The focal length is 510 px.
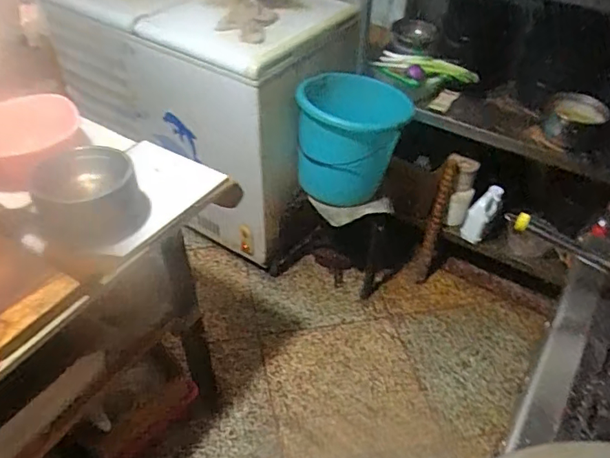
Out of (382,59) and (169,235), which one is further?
(382,59)

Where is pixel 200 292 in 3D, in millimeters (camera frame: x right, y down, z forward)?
(-384, 234, 1889)

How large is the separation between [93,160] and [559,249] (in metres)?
1.53

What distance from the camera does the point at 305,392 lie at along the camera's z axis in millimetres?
1586

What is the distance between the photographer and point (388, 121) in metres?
1.62

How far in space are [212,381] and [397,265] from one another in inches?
31.66

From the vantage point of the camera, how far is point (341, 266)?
1.96 m

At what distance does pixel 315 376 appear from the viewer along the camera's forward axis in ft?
5.32

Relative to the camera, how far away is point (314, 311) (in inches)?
71.69

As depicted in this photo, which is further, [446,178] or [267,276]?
[267,276]

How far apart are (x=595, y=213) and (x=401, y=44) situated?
860mm

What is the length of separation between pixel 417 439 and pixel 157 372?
78.7 centimetres

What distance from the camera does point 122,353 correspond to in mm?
1258

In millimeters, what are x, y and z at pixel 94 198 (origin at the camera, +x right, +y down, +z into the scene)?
(-454, -66, 1104)

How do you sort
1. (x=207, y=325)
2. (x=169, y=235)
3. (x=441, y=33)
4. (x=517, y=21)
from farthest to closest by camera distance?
(x=207, y=325), (x=441, y=33), (x=517, y=21), (x=169, y=235)

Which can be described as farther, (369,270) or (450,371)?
(369,270)

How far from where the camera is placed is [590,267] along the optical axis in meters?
0.87

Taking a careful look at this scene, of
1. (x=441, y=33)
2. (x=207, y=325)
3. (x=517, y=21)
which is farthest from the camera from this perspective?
(x=207, y=325)

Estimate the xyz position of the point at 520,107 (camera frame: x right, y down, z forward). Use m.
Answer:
(0.686, -0.388, 1.635)

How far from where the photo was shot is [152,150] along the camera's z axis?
123.8 centimetres

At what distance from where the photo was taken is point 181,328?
127.4cm

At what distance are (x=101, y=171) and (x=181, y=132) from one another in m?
0.76

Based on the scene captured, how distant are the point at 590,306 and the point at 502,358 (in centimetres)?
87.6
